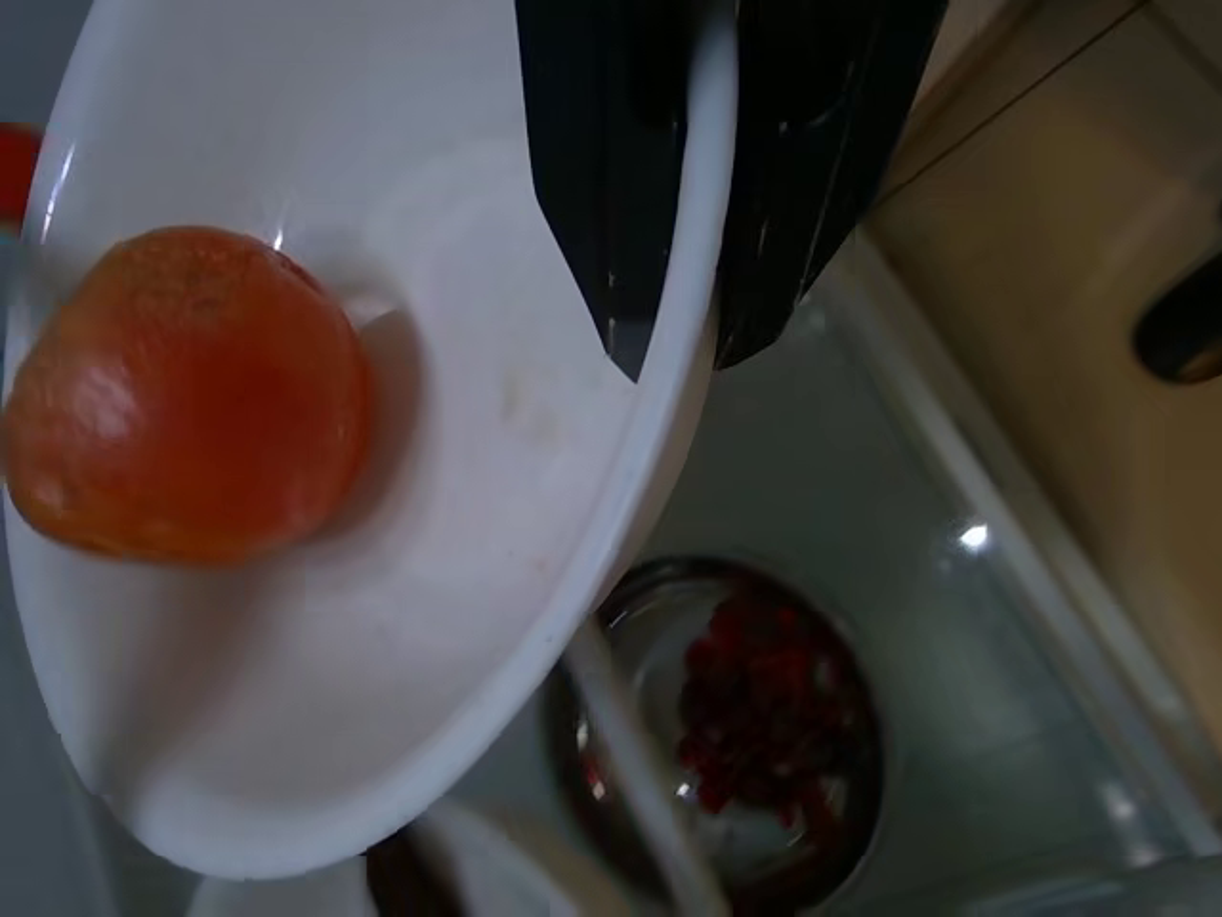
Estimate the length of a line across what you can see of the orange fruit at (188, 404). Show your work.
Real size ≈ 5.9 cm
Endpoints: (173, 563), (206, 229)
Size in pixels = √((206 - 173)² + (563 - 229)²) = 336 px
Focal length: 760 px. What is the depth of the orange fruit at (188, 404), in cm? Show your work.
Depth = focal length · real size / size in pixels = 760 · 5.9 / 336 = 13.3 cm
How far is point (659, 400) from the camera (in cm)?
6.6
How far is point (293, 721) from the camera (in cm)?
13.1
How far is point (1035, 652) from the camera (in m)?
0.397
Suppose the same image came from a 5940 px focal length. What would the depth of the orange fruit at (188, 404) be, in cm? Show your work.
Depth = focal length · real size / size in pixels = 5940 · 5.9 / 336 = 104.3 cm
